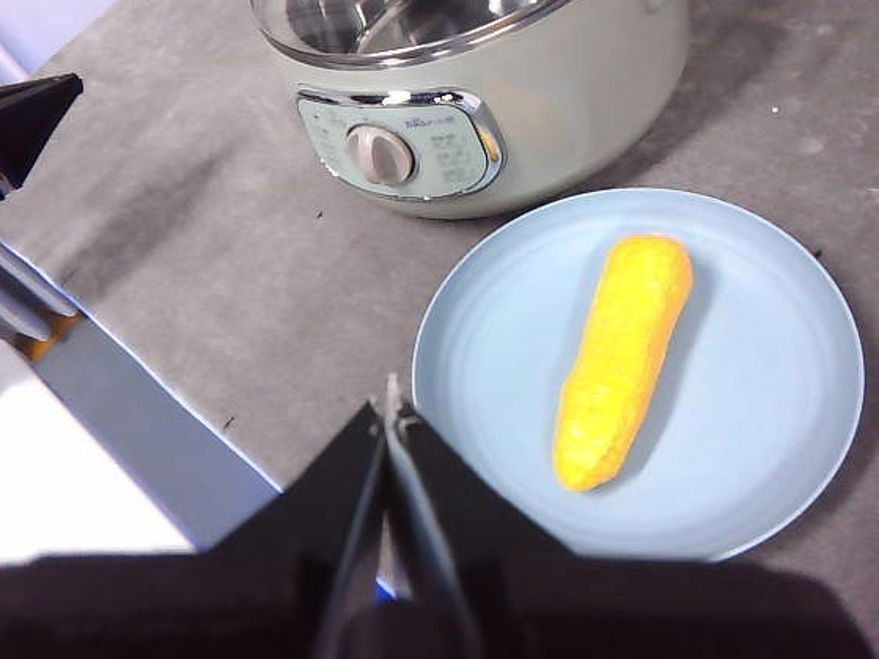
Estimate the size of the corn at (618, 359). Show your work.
Physical span ≈ 12.7 cm
Edges: (574, 490), (661, 237)
Span in the image = sqrt((661 - 574)^2 + (490 - 237)^2) = 268 px
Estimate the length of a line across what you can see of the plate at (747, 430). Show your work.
Physical span ≈ 19.5 cm
Edges: (506, 225), (796, 516)
Span in the image = sqrt((796 - 506)^2 + (516 - 225)^2) = 411 px
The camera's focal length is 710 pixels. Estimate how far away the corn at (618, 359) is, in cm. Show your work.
Depth = focal length * physical span / span in the image = 710 * 12.7 / 268 = 33.6 cm
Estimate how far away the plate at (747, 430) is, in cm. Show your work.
Depth = focal length * physical span / span in the image = 710 * 19.5 / 411 = 33.7 cm
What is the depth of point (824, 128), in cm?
39.2
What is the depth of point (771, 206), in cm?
37.7
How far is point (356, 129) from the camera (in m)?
0.374
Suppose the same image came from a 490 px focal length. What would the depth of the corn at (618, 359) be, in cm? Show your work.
Depth = focal length * physical span / span in the image = 490 * 12.7 / 268 = 23.2 cm
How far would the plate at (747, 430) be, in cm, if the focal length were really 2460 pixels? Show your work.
Depth = focal length * physical span / span in the image = 2460 * 19.5 / 411 = 116.7 cm
